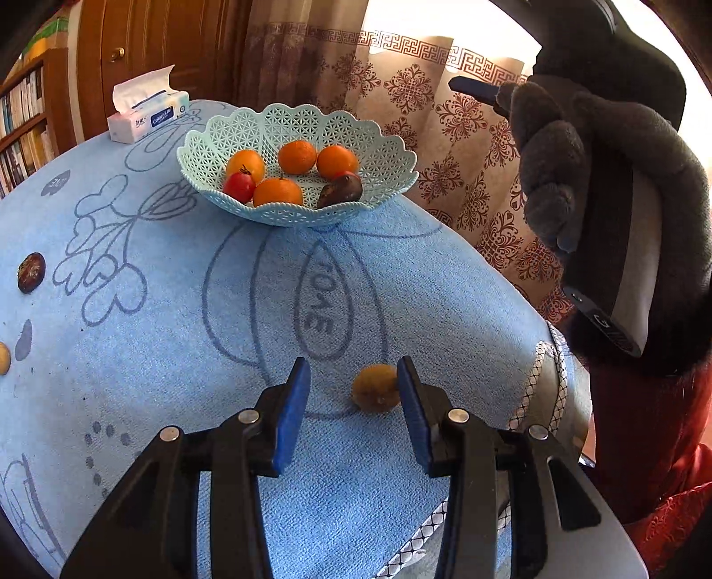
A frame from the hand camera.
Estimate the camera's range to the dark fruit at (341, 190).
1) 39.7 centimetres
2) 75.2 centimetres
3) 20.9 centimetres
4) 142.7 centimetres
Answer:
3) 20.9 centimetres
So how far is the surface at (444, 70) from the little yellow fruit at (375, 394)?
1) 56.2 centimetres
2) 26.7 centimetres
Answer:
1) 56.2 centimetres
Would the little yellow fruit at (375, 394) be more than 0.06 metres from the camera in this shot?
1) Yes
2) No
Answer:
1) Yes
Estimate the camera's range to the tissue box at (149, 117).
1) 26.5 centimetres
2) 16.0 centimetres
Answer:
1) 26.5 centimetres
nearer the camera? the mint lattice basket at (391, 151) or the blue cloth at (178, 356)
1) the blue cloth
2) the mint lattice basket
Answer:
1) the blue cloth
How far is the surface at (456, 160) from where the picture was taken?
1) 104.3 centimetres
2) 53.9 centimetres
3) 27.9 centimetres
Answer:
2) 53.9 centimetres
